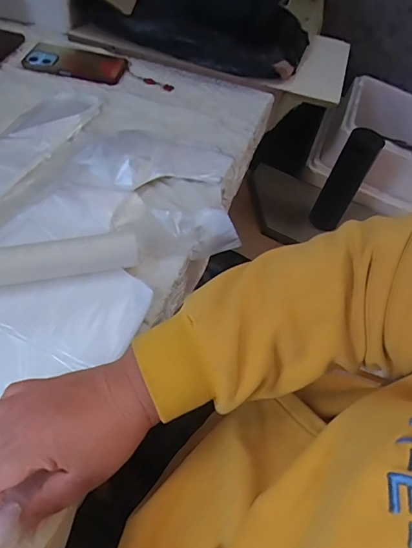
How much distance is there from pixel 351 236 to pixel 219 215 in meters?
0.21

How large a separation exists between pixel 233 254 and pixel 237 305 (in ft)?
1.70

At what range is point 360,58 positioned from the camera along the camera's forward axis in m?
1.01

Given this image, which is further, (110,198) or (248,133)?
(248,133)

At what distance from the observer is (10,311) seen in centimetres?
40.8

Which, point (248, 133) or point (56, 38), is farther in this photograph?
point (56, 38)

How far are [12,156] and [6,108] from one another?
11.5 cm

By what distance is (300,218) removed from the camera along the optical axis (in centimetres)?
87.2

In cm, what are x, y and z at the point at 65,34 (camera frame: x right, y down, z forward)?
(-24.1, -41.2, 70.8)

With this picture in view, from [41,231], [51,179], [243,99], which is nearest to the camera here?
[41,231]

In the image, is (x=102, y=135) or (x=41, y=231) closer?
(x=41, y=231)

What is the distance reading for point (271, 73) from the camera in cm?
67.6

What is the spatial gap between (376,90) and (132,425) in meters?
1.04

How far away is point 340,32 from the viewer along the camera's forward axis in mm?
979

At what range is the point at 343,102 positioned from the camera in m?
0.88

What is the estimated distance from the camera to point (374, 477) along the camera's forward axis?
0.20m

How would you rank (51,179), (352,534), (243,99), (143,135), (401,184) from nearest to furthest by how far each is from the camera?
(352,534) < (51,179) < (143,135) < (243,99) < (401,184)

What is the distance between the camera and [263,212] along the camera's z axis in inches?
34.43

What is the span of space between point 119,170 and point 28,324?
22.1 cm

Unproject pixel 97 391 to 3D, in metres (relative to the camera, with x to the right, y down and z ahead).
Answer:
(-0.080, 0.086, 0.303)

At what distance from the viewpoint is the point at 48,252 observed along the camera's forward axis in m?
0.42

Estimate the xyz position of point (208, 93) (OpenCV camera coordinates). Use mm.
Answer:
(5, -294, 671)

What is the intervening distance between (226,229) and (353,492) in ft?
1.07
